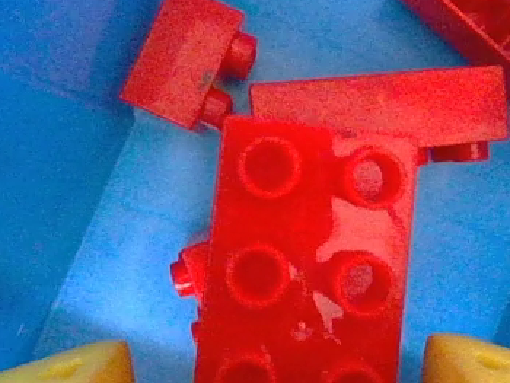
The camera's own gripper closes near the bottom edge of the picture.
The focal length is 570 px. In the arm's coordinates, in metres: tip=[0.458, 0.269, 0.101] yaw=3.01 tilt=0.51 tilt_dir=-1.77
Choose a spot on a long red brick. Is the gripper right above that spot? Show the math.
Long red brick: at (308, 296)
Where the gripper would land: (279, 365)
Gap right in the picture ≈ 0.004 m
Gap up in the picture ≈ 0.014 m
Picture right, in the arm's axes = (cos(yaw), sin(yaw)) = (cos(3.01), sin(3.01)) = (-0.991, 0.131)
Picture up, in the arm's axes = (-sin(yaw), cos(yaw)) = (-0.131, -0.991)
Move = gap right * picture right + gap up * picture up = 0.004 * (-0.991, 0.131) + 0.014 * (-0.131, -0.991) = (-0.006, -0.013) m
Target = tip + move = (0.458, 0.269) + (-0.006, -0.013) = (0.452, 0.256) m
Length of the move = sqrt((-0.006)^2 + (-0.013)^2) = 0.014 m
Lined up (within 0.02 m)? 0.014 < 0.02, so yes
